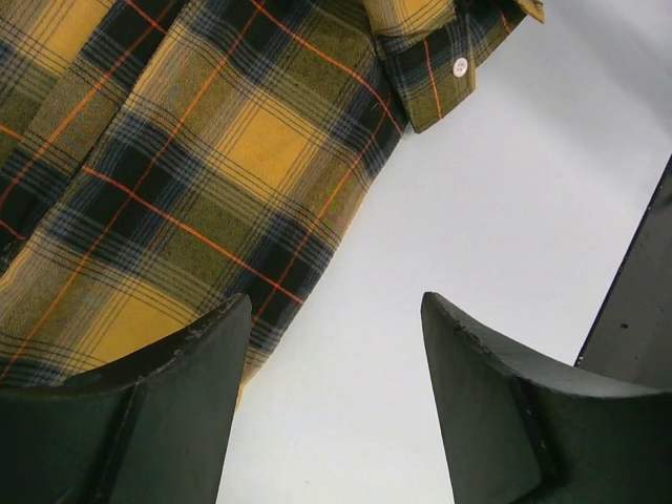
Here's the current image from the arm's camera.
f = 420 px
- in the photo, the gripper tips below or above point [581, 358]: above
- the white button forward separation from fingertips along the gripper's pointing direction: 200 mm
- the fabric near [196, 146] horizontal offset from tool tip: left by 80 mm
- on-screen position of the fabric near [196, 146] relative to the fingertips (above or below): above
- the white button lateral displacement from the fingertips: right by 89 mm
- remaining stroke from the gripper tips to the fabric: 123 mm
